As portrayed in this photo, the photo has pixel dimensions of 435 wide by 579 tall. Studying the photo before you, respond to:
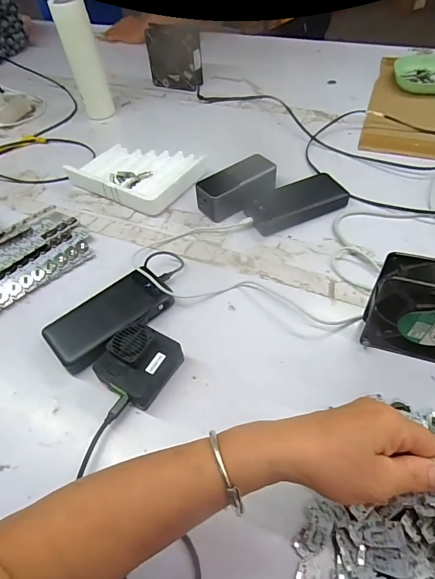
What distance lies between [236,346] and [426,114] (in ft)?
2.073

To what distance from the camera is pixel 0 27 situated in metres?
1.100

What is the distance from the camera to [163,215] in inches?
24.36

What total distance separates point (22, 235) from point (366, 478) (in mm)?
562

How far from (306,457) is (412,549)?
0.507 ft

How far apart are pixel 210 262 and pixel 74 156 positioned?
418mm

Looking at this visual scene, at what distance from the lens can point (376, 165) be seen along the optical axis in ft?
2.193

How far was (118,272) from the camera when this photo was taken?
55.6cm

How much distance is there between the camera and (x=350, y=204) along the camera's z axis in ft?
1.949

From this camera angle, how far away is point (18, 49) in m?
1.165

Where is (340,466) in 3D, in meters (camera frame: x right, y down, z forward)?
(0.078, 0.112, 0.239)

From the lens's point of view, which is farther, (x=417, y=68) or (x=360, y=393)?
(x=417, y=68)

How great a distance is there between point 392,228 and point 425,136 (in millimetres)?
258

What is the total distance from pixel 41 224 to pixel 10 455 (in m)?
0.353

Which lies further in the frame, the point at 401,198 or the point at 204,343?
the point at 401,198

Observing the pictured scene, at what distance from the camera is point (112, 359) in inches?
16.53

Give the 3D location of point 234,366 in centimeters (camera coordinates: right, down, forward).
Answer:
(2.0, 8.9, 44.1)

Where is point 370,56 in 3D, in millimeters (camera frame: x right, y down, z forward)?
(371, -565, 918)

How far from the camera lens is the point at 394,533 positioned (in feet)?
1.003

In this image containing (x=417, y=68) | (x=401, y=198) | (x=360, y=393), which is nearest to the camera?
(x=360, y=393)

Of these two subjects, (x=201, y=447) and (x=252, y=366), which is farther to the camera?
(x=252, y=366)

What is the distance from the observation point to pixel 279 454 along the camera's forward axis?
244mm

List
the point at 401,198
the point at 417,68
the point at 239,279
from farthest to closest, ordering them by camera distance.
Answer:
the point at 417,68 > the point at 401,198 > the point at 239,279
